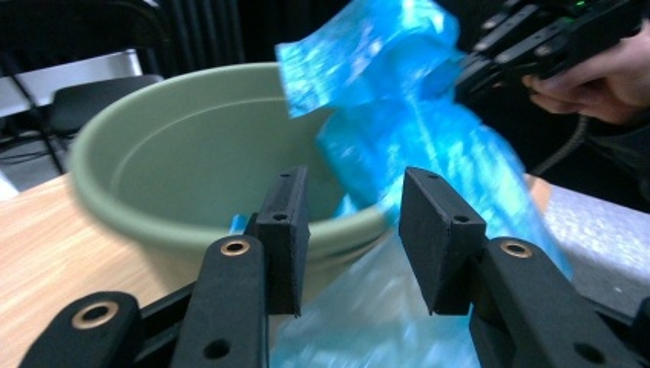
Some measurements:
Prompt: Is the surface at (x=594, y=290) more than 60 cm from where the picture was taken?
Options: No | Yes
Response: Yes

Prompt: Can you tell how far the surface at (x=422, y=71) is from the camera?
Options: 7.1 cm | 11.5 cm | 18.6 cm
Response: 18.6 cm

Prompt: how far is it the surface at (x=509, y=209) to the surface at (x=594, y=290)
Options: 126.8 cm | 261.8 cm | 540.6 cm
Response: 126.8 cm

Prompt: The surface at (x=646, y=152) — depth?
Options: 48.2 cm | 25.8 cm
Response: 25.8 cm

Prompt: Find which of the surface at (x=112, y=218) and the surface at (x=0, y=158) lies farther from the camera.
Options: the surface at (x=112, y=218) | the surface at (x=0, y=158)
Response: the surface at (x=0, y=158)

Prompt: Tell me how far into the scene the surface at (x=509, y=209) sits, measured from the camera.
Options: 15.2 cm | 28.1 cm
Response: 15.2 cm

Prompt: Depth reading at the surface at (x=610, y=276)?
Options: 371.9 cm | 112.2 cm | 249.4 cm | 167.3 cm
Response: 112.2 cm

